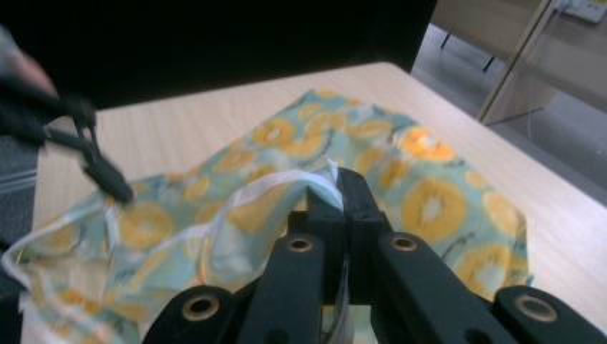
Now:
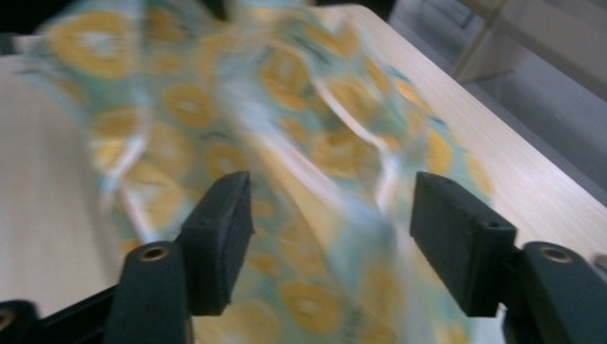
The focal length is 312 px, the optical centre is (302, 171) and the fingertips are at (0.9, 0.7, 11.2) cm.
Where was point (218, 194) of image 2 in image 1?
[312, 257]
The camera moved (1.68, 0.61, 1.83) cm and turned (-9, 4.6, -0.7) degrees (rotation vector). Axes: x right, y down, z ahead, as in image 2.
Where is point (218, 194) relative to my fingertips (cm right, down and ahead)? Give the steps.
In image 1: (312, 257)
Lens distortion: small
With the camera's turn undone = (312, 257) rotated by (9, -4.6, 0.7) degrees = (286, 206)
Parallax in x = 286 - 218 = 68 px
Pixels from centre = 286 - 302 = -16 px
Depth = (focal length * move right - pixels from centre * move ahead) / parallax = (312 * 1.68 - (-16) * 1.83) / 68 = (524.16 - (-29.28)) / 68 = 553.44 / 68 = 8.1 cm
Right of the camera = (x - centre x) * depth / focal length = (218 - 302) * 8.1 / 312 = -2.2 cm
Down from the camera = (y - centre y) * depth / focal length = (194 - 171) * 8.1 / 312 = 0.6 cm
From the fingertips = (right, down, depth) - fingertips = (-2.2, 0.6, 8.1) - (0.9, 0.7, 11.2) = (-3.1, -0.1, -3.1) cm
Is that point where the fingertips would close? maybe
